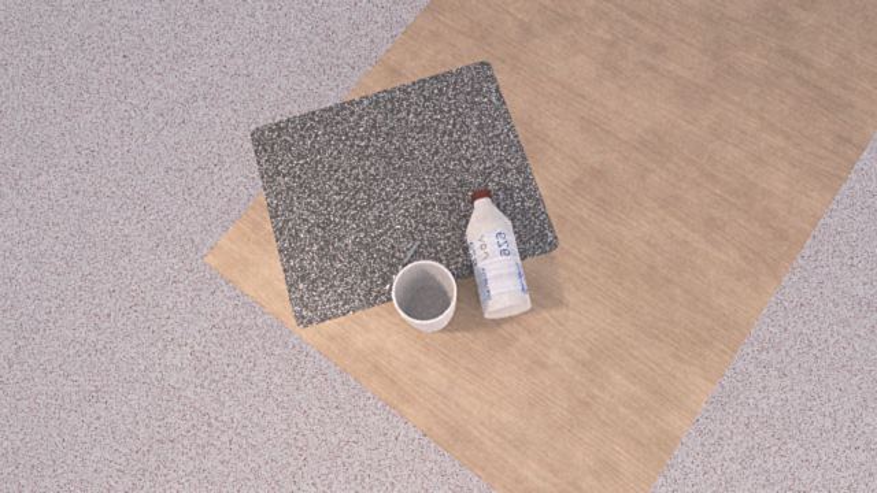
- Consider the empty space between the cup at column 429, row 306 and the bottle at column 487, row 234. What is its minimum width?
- 3.5 cm
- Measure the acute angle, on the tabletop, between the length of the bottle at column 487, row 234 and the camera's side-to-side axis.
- 79 deg
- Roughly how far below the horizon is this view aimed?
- 71 deg
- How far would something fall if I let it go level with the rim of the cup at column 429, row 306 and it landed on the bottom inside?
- 9.5 cm
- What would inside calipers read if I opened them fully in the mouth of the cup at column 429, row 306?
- 7.9 cm
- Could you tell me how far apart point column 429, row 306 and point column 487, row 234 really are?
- 13.5 cm
